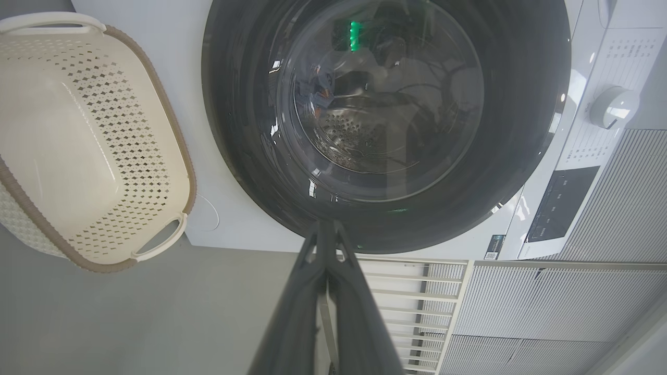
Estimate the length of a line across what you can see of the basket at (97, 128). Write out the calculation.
Real span ≈ 28.9 cm
Edge pixels: (97, 21), (97, 271)
Span in the image = 271 − 21 = 250 px
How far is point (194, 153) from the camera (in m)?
0.445
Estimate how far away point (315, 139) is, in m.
0.416
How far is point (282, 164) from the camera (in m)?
0.400
